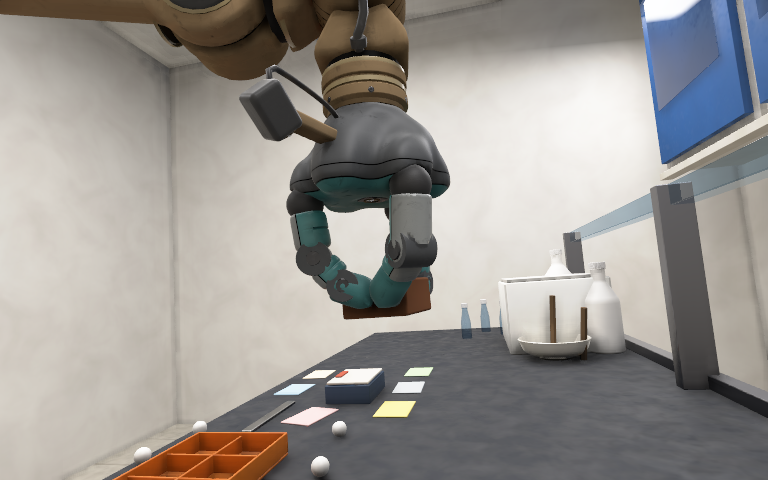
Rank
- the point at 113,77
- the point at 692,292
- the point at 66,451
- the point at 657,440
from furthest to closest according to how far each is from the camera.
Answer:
the point at 113,77
the point at 66,451
the point at 692,292
the point at 657,440

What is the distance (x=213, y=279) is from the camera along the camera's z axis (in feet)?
12.101

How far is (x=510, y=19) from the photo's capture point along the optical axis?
3.301 m

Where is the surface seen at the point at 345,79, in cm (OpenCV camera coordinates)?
(-2.5, -10.3, 27.4)

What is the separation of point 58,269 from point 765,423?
11.167 feet

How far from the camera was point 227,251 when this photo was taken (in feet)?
12.075

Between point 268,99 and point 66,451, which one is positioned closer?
point 268,99

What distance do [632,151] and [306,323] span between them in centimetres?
276.8

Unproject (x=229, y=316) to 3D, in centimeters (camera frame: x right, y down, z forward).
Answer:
(-131.5, 65.1, 362.6)

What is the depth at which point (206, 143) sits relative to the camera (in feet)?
12.518

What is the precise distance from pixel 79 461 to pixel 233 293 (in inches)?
58.40

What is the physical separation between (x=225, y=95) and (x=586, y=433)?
13.007 feet

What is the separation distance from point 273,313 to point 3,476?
181.2 cm

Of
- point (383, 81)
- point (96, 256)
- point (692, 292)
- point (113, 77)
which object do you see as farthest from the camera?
point (113, 77)

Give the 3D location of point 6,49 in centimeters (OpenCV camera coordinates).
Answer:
(-226.8, -114.5, 256.0)

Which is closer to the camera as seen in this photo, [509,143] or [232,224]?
[509,143]

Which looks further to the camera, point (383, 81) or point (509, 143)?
point (509, 143)

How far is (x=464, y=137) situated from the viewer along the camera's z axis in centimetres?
330.5

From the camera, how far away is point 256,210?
365.1 centimetres

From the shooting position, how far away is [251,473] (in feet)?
1.622

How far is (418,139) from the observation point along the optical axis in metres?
0.257

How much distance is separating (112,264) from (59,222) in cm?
48.8

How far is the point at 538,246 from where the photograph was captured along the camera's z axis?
3119 mm
